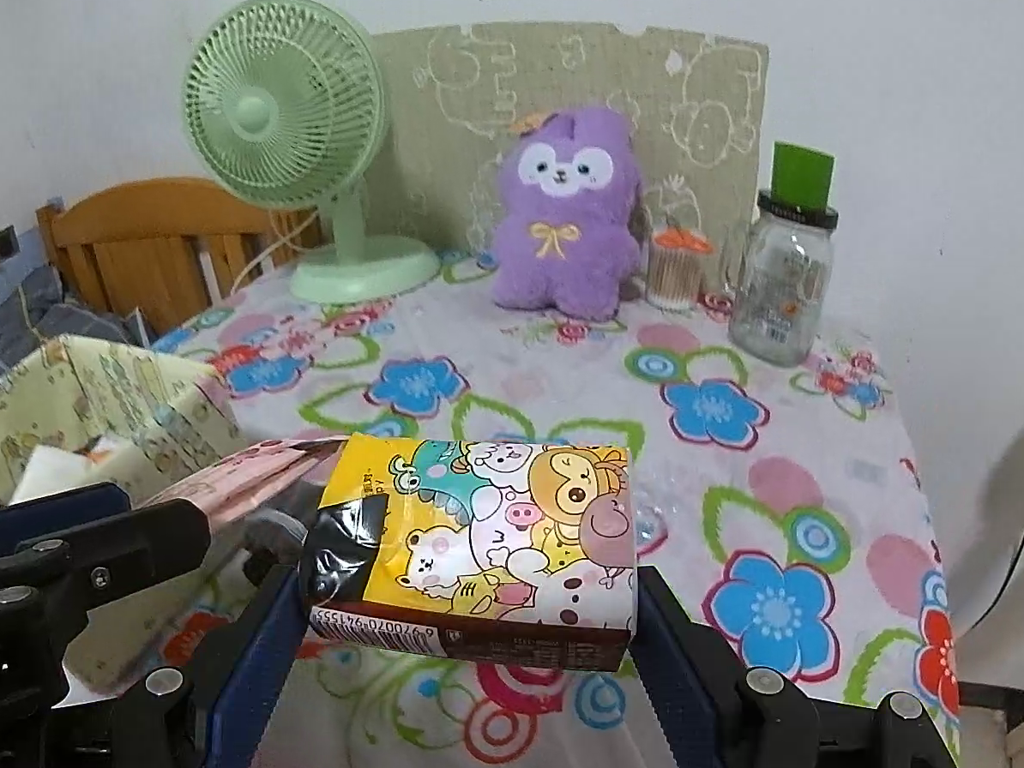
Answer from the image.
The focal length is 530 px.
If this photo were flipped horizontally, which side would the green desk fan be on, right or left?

right

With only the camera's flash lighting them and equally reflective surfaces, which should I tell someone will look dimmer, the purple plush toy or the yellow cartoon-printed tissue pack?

the purple plush toy

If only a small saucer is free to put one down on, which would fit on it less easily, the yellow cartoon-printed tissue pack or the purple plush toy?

the purple plush toy

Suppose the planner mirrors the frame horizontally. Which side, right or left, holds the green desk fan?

right

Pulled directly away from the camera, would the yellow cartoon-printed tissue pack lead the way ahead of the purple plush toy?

no

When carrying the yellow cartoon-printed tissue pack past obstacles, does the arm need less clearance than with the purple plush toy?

yes

